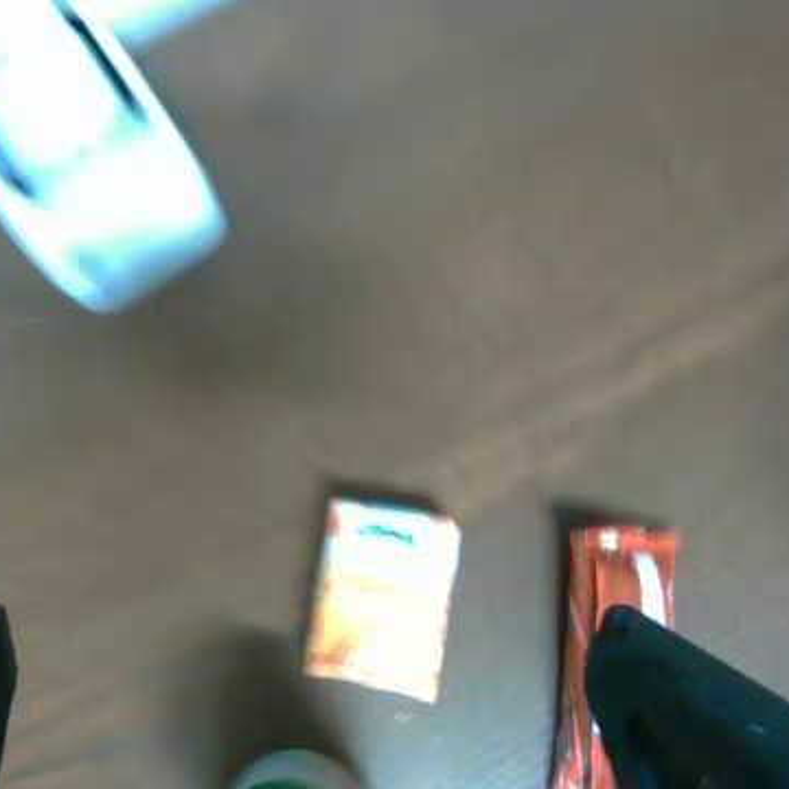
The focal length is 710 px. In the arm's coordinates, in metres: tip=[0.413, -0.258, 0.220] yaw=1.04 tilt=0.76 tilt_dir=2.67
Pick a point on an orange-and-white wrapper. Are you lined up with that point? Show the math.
Orange-and-white wrapper: pixel (380, 623)
Where the gripper would land if lowered straight down: (320, 626)
Gap right in the picture ≈ 0.023 m
Gap up in the picture ≈ 0.002 m
Picture right, in the arm's axes = (cos(yaw), sin(yaw)) = (cos(1.04), sin(1.04)) = (0.506, 0.862)
Picture up, in the arm's axes = (-sin(yaw), cos(yaw)) = (-0.862, 0.506)
Move = gap right * picture right + gap up * picture up = 0.023 * (0.506, 0.862) + 0.002 * (-0.862, 0.506) = (0.010, 0.021) m
Target = tip + move = (0.413, -0.258) + (0.010, 0.021) = (0.423, -0.237) m
Distance to move = sqrt(0.010^2 + 0.021^2) = 0.023 m
Lined up (within 0.02 m)? 0.023 >= 0.02, so no
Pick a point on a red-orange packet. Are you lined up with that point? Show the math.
Red-orange packet: pixel (623, 555)
Where the gripper would land if lowered straight down: (320, 626)
Gap right in the picture ≈ 0.124 m
Gap up in the picture ≈ 0.028 m
Picture right, in the arm's axes = (cos(yaw), sin(yaw)) = (cos(1.04), sin(1.04)) = (0.506, 0.862)
Picture up, in the arm's axes = (-sin(yaw), cos(yaw)) = (-0.862, 0.506)
Move = gap right * picture right + gap up * picture up = 0.124 * (0.506, 0.862) + 0.028 * (-0.862, 0.506) = (0.039, 0.121) m
Target = tip + move = (0.413, -0.258) + (0.039, 0.121) = (0.452, -0.137) m
Distance to move = sqrt(0.039^2 + 0.121^2) = 0.127 m
Lined up (within 0.02 m)? 0.127 >= 0.02, so no
